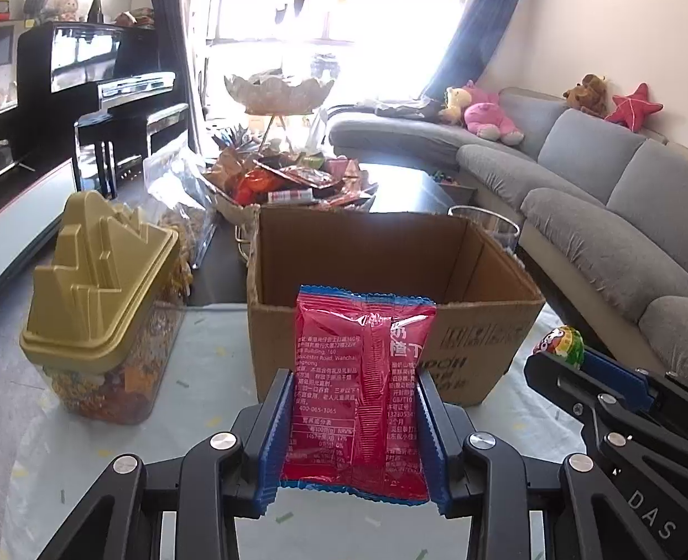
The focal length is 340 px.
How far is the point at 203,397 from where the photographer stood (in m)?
0.30

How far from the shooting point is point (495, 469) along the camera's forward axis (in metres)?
0.06

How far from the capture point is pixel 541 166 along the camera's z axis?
1744mm

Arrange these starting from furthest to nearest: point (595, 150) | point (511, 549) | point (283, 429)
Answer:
point (595, 150), point (283, 429), point (511, 549)

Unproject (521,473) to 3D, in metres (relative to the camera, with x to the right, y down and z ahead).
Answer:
(0.039, 0.043, 0.059)

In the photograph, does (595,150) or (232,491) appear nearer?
(232,491)

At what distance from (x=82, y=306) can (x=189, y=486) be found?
23.4 centimetres

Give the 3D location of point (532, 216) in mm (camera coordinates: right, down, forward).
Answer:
(727, -250, 1159)

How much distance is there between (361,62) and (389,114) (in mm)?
2323

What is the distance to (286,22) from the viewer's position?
2755 mm

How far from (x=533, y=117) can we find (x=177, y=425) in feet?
8.26

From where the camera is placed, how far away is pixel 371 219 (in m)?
0.34

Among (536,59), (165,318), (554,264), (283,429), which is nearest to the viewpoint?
(283,429)

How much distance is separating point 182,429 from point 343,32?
4.35 metres

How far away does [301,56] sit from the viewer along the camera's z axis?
345.8 cm

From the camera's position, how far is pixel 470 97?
2.20 metres

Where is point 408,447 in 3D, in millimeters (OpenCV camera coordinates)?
(20, 52, 96)

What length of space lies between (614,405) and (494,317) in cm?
14.8

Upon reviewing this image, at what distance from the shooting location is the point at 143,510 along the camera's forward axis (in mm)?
54

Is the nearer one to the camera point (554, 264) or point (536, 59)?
point (554, 264)

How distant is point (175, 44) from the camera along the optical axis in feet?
6.00

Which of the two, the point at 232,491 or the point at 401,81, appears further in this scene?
the point at 401,81

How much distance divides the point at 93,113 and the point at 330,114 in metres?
1.43
